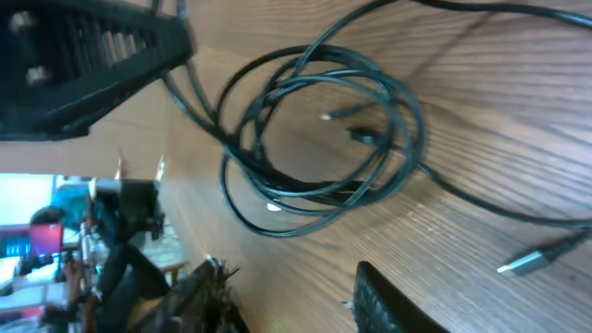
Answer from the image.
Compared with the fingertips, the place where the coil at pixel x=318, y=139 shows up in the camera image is higher.
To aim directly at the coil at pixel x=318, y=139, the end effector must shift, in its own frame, down.
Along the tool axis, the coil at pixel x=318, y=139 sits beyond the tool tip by 0.253 metres.
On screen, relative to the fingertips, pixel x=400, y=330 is lower.
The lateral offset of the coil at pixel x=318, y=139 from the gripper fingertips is 0.027 metres to the right.
